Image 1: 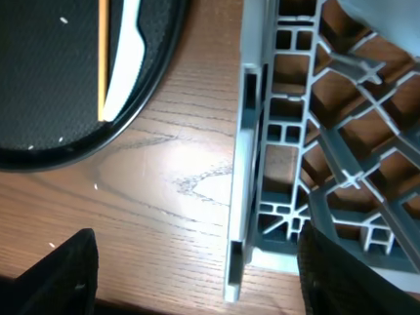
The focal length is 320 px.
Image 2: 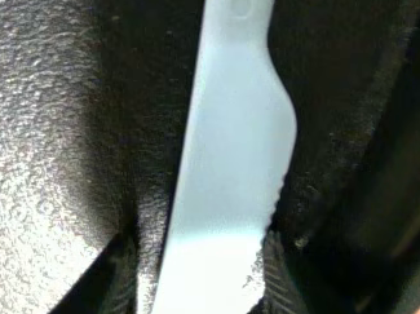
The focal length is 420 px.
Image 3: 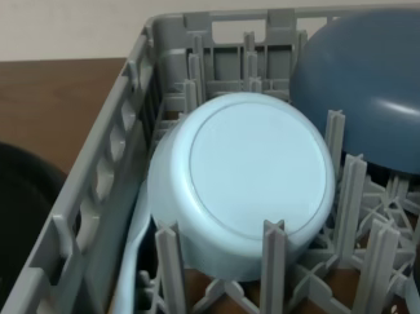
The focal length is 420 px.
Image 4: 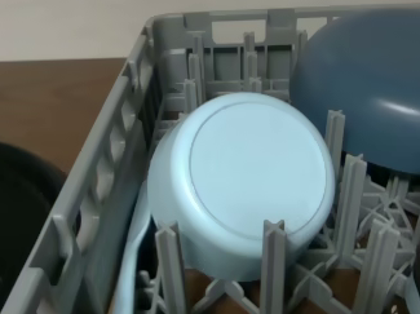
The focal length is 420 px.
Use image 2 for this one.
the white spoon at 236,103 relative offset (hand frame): 1 cm right, 4 cm up, 1 cm forward
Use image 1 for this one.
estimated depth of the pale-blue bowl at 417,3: 13 cm
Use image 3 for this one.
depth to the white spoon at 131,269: 26 cm
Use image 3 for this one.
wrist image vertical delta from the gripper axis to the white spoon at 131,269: 13 cm down
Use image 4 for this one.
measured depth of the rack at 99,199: 26 cm
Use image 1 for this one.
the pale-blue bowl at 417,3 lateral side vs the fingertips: Right
